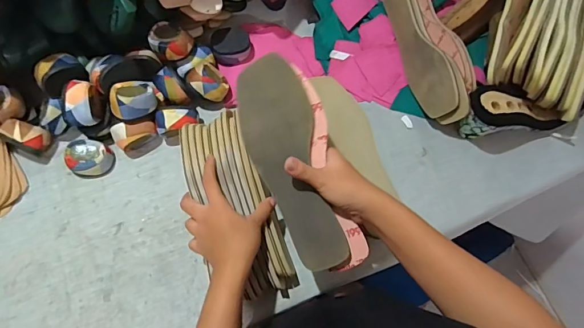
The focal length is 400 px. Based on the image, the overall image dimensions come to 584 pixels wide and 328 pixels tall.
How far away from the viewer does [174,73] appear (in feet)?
2.003

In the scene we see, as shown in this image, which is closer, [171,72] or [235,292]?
[235,292]

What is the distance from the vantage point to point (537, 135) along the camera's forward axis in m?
0.627

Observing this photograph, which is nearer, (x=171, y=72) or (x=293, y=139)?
(x=293, y=139)

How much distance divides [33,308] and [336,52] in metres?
0.573

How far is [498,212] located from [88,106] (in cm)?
61.9

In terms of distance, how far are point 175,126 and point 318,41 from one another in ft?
0.893

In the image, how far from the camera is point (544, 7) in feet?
1.841

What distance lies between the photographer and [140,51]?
2.009 feet

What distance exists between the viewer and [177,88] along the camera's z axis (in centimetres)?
59.8

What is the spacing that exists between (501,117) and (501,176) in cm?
10.9

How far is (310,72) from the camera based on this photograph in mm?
661

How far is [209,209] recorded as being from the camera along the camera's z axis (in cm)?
47.8

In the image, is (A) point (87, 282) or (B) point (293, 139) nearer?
(B) point (293, 139)

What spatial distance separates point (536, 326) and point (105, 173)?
561 millimetres

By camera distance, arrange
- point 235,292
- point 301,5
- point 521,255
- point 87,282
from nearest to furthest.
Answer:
point 235,292, point 87,282, point 301,5, point 521,255

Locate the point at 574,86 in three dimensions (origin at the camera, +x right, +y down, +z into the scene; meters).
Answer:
(0.397, -0.109, 0.565)

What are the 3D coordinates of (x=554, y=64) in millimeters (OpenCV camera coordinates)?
(352, -134, 539)

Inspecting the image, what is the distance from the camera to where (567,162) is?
2.102 ft

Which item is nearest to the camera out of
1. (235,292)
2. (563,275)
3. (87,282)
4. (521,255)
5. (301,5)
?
(235,292)

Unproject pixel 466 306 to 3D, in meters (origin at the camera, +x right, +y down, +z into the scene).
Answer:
(0.157, 0.129, 0.362)

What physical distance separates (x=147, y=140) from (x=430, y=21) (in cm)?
46.8

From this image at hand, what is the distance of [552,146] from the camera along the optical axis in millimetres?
635
